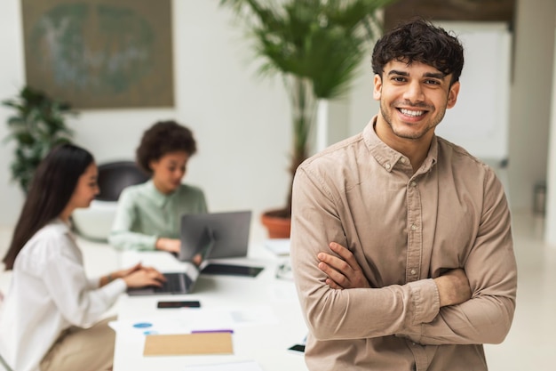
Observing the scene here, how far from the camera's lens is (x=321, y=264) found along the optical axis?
161 cm

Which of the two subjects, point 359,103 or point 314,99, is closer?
point 314,99

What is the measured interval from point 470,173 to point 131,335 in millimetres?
1185

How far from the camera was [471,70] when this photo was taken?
720 cm

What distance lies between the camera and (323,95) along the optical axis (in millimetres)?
4488

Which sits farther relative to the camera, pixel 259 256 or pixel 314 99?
pixel 314 99

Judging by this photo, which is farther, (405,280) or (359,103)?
(359,103)

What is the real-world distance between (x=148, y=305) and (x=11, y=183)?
4.91 metres

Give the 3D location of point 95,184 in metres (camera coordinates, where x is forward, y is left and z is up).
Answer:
(2.58, 0.74, 0.00)

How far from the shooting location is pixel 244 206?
7336 millimetres

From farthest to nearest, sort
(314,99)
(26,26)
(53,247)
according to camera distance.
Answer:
(26,26)
(314,99)
(53,247)

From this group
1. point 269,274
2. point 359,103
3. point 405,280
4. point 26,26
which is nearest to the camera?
point 405,280

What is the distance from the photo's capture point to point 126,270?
263cm

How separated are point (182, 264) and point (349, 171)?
61.1 inches

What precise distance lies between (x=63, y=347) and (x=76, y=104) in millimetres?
4774

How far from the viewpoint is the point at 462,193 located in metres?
1.66

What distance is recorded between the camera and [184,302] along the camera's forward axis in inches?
95.7

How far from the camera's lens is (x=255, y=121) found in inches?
285

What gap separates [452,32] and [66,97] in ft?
18.7

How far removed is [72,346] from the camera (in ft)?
7.85

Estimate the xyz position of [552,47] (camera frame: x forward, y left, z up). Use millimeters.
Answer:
(7375, -3192, 1599)

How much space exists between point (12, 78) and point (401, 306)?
6085 millimetres

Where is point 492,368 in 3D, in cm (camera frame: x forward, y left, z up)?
(219, -74, -63)
